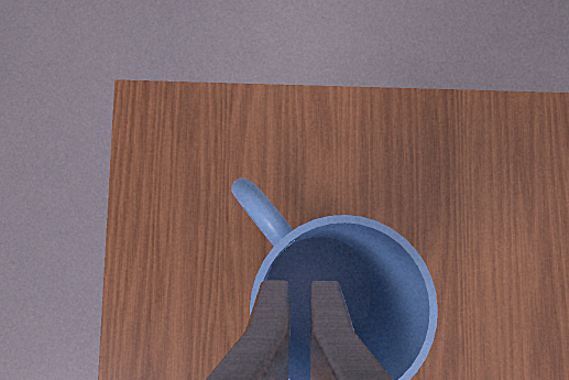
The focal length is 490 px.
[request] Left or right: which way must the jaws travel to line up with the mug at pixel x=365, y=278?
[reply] Right.
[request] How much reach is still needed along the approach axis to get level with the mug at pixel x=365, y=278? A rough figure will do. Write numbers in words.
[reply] Twelve centimetres.
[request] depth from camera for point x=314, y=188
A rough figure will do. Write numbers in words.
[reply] Thirty centimetres.
